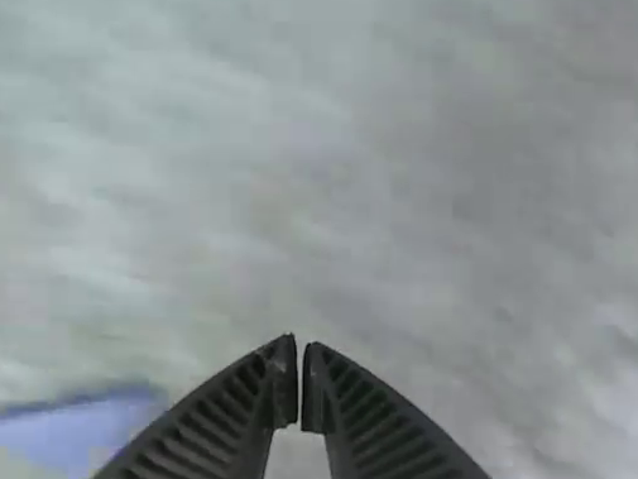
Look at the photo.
- For this image, determine the depth of the surface at (512,391). I need it in inches. Reply in plain English.
- The surface at (512,391) is at a depth of 8.8 inches.
- What's the distance to the surface at (528,348) from the camera position in inches? Reply in plain English.
- In this image, the depth of the surface at (528,348) is roughly 8.6 inches.
- Depth check: is the surface at (240,407) in front of the surface at (317,302) from the camera's point of view? Answer yes or no.
- Yes
- Say the depth of the surface at (60,272). I need it in inches. Reply in plain English.
- The range from the camera to the surface at (60,272) is 8.0 inches.
- Give me the range from the camera to the surface at (121,90). I need it in inches. Reply in plain English.
- The estimated depth of the surface at (121,90) from the camera is 7.6 inches.
- Tell me the distance between the camera and the surface at (536,464). I need it in inches. Reply in plain English.
- The surface at (536,464) lies at roughly 9.0 inches from the camera.
- I want to know how far the surface at (512,391) is from the surface at (317,302). I need it in inches. Reply in plain English.
- The distance separating the surface at (512,391) and the surface at (317,302) is roughly 3.3 inches.
